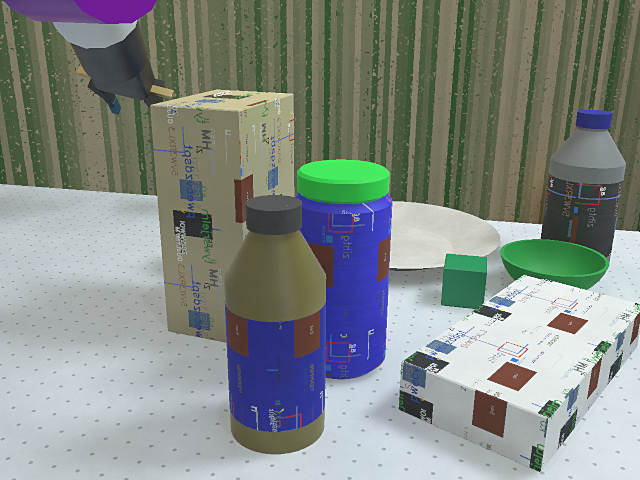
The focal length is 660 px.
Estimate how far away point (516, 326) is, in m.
0.443
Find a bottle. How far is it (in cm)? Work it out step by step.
Pixel: (275, 331)
Opposite edges: (275, 195), (275, 453)
Apparent size = 453 - 195 = 258 px
Real size ~ 14.4 cm
Distance from the camera = focal length * real size / apparent size = 660 * 14.4 / 258 = 36.8 cm
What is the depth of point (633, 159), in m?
3.279
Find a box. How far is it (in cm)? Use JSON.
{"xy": [212, 191], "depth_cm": 45.3}
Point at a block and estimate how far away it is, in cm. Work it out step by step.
Pixel: (464, 281)
Opposite edges: (462, 307), (466, 255)
Apparent size = sqrt((466 - 462)**2 + (307 - 255)**2) = 52 px
Real size ~ 4.5 cm
Distance from the camera = focal length * real size / apparent size = 660 * 4.5 / 52 = 57.1 cm
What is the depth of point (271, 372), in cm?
35.2
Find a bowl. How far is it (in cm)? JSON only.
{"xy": [554, 262], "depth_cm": 61.5}
